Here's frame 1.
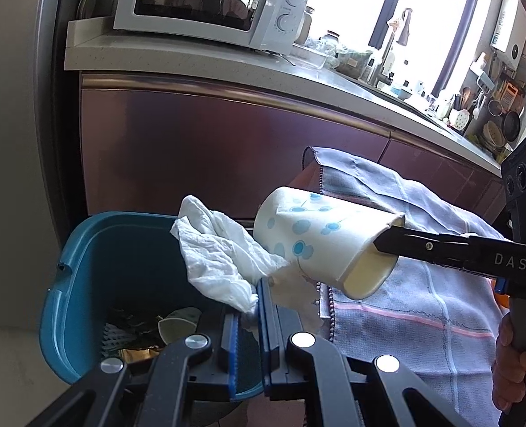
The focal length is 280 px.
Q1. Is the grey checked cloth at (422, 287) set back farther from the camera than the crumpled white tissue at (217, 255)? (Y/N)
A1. Y.

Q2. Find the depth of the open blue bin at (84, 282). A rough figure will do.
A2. ~22 cm.

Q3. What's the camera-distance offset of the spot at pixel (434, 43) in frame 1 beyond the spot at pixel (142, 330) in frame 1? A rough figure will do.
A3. ~95 cm.

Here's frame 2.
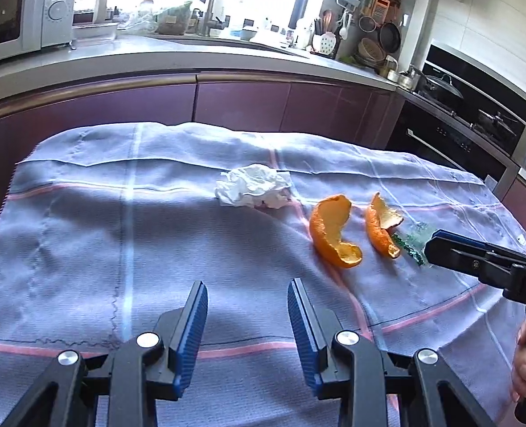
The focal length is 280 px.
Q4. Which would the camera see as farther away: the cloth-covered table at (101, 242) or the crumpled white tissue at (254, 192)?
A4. The crumpled white tissue.

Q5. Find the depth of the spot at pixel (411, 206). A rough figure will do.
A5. ~36 cm.

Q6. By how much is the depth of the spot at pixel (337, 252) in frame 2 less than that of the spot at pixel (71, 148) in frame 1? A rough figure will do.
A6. 23 cm.

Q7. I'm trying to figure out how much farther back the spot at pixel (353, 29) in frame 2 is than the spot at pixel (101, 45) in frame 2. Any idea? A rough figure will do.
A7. ~113 cm.

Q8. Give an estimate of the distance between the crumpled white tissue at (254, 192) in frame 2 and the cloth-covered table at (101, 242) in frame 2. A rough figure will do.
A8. ~13 cm.

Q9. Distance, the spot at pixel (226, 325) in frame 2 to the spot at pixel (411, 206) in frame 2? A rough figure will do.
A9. ~32 cm.

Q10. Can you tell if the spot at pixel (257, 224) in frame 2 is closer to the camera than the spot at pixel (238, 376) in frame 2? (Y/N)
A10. N.

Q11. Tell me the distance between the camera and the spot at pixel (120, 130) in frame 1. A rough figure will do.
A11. ~43 cm.

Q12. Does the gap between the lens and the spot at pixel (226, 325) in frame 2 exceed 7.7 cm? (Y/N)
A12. Y.

